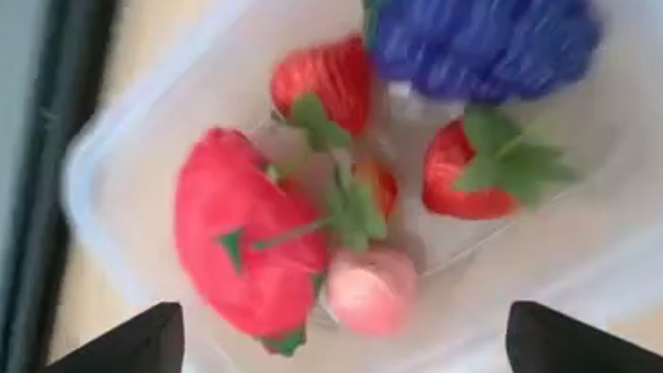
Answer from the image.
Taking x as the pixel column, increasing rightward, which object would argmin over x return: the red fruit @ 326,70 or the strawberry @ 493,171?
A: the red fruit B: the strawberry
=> A
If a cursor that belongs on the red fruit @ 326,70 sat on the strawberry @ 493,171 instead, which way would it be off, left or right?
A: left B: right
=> B
